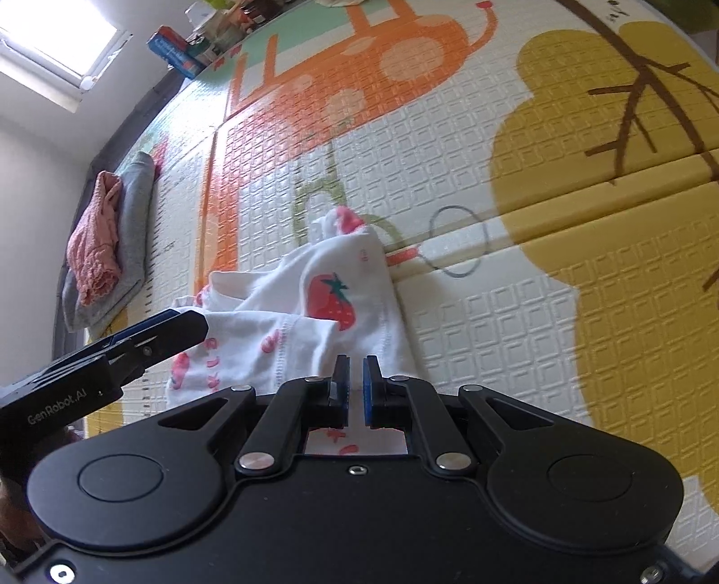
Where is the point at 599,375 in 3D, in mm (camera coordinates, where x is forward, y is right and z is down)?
(148, 138, 55)

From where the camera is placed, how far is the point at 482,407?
0.247 feet

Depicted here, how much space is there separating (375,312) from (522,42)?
0.930ft

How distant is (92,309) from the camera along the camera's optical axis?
42.4cm

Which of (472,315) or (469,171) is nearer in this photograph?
(472,315)

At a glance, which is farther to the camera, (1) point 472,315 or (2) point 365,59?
(2) point 365,59

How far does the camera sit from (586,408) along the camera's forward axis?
14.7 cm

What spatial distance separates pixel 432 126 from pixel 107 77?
68.41 inches

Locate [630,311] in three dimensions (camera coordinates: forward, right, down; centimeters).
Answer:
(14.8, 16.1, 1.9)

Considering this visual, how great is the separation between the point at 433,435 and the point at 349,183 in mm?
237

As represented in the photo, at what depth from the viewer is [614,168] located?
0.171 metres

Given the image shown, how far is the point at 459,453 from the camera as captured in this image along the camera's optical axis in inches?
2.20

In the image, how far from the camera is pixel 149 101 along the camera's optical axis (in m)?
1.265

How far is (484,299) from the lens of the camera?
19.5 cm

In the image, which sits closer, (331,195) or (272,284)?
(272,284)

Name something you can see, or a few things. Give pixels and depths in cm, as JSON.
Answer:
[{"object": "white garment", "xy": [288, 324], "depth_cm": 21.3}]

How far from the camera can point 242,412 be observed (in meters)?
0.075

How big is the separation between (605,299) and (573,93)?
168 mm
